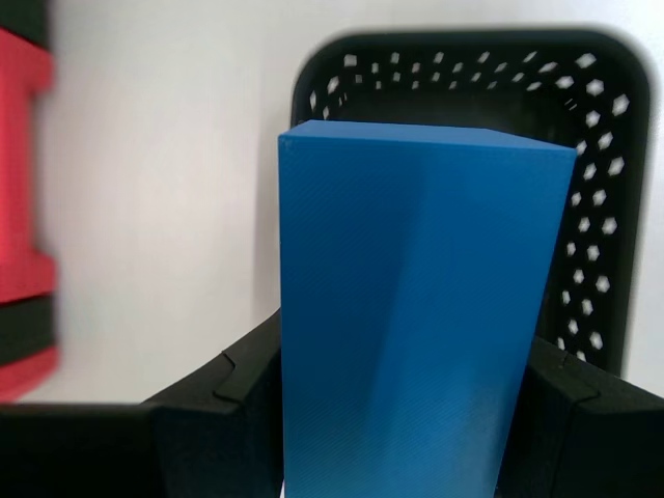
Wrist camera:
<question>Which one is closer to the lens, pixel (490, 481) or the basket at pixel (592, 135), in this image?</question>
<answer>The nearer one is pixel (490, 481).</answer>
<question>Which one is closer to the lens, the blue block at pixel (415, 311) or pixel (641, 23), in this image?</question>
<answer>The nearer one is the blue block at pixel (415, 311).</answer>
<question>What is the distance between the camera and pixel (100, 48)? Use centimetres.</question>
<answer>30.7 cm or so.</answer>
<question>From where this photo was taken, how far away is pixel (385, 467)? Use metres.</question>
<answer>0.075 m.</answer>
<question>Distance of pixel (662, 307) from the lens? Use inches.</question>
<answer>It's 9.6 in away.</answer>
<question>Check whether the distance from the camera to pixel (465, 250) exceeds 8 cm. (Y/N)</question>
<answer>N</answer>
